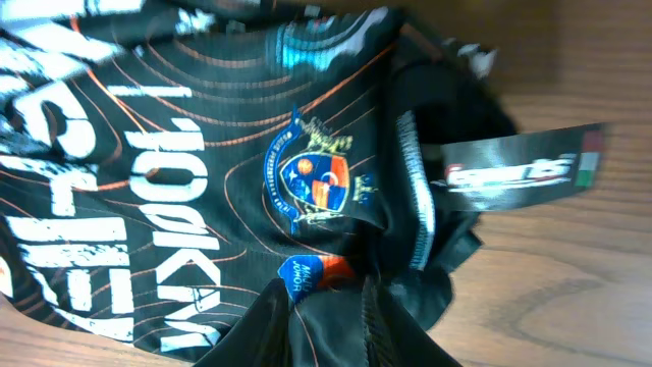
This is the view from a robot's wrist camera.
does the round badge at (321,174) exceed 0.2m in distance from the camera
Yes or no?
No.

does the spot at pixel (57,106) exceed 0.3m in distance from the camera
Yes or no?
No.

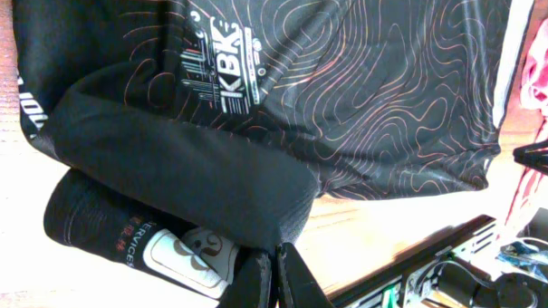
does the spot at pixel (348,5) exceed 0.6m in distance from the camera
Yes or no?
No.

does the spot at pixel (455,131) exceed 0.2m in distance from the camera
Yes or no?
Yes.

